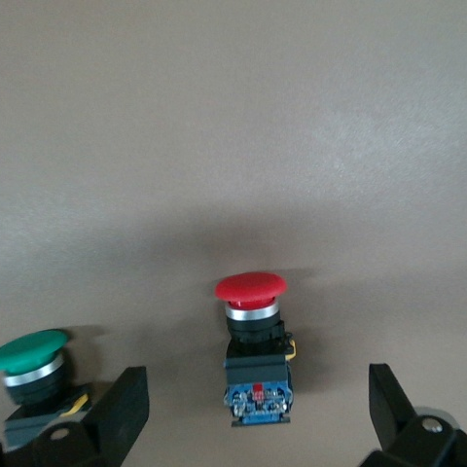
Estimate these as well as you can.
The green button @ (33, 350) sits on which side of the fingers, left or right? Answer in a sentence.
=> With the gripper as reference, the green button @ (33, 350) sits to the left.
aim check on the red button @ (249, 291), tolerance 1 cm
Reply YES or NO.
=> NO
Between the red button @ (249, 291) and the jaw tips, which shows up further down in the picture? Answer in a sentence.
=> In the picture, the jaw tips appear further down.
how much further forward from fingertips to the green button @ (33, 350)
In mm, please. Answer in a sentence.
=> Looking down the gripper's axis, the fingertips are behind the green button @ (33, 350) by 39 mm.
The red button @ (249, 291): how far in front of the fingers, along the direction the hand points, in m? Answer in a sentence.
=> Looking down the gripper's axis, the fingertips are behind the red button @ (249, 291) by 0.035 m.
